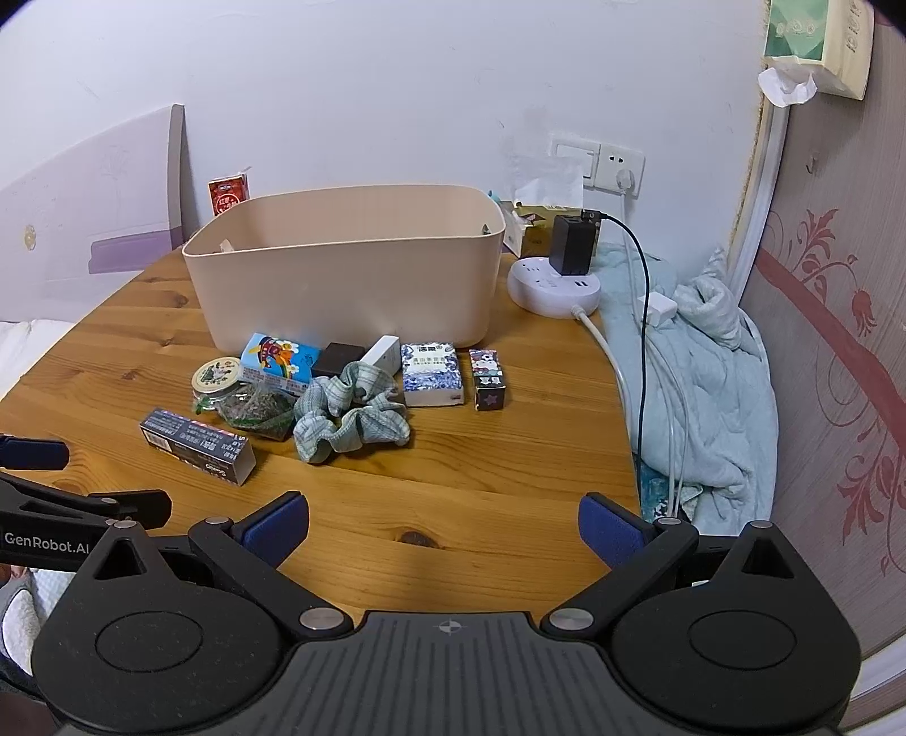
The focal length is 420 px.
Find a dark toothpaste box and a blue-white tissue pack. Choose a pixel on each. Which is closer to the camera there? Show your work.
Dark toothpaste box: pixel (197, 445), depth ≈ 26.7 cm
Blue-white tissue pack: pixel (431, 374), depth ≈ 34.0 cm
Compare the depths: 26.7 < 34.0
Closer to the camera: dark toothpaste box
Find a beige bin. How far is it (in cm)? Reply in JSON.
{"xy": [345, 266], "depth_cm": 31.8}
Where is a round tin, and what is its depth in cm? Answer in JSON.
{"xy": [216, 376], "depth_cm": 33.1}
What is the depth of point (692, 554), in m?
0.080
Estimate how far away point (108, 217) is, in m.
0.723
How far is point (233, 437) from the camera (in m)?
0.274
